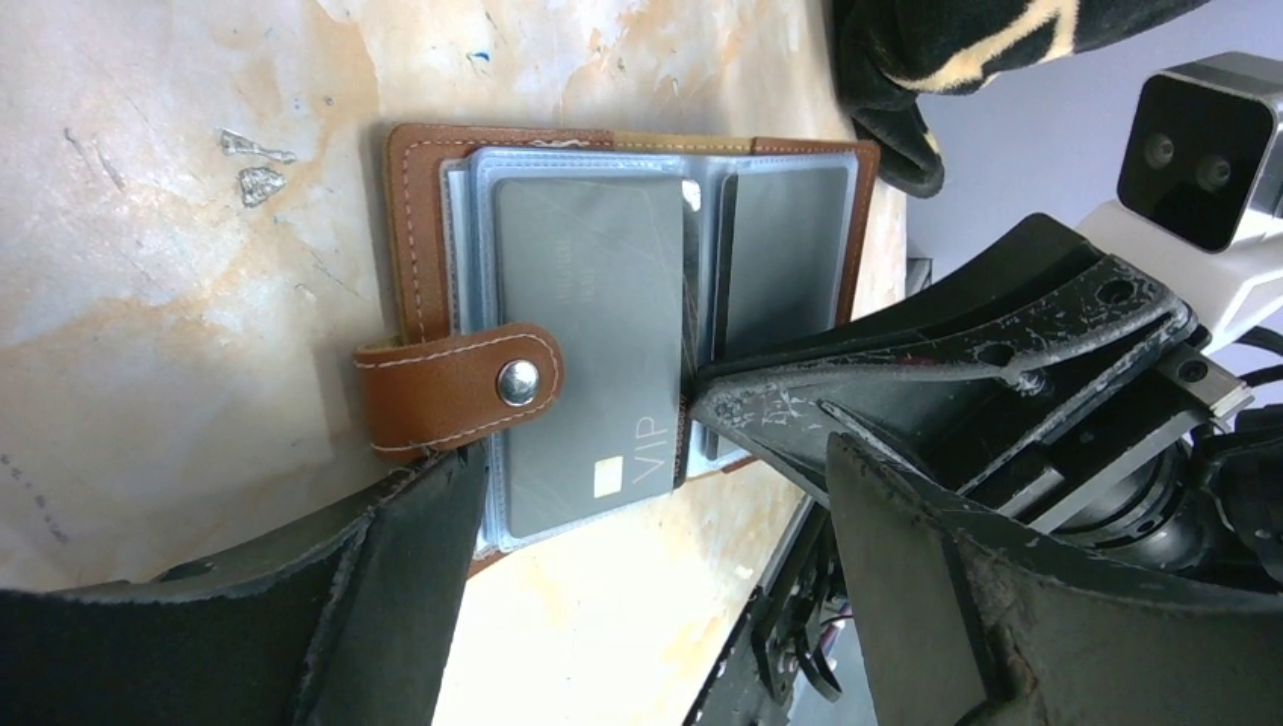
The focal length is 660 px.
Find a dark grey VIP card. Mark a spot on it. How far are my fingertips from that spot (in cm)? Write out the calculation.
Where the fingertips would meet: at (652, 448), depth ≈ 14.9 cm
Dark grey VIP card: at (586, 230), depth ≈ 14.8 cm
Forward = object depth - fingertip depth = 14.8 - 14.9 = -0.1 cm
Right of the fingertips ≈ -1.5 cm
Down from the fingertips ≈ -4.9 cm
Distance = sqrt(forward^2 + right^2 + down^2) = sqrt((-0.1)^2 + (-1.5)^2 + (-4.9)^2) = 5.1 cm
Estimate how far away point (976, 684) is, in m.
0.079
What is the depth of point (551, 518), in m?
0.166
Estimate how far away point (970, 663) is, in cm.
8.0
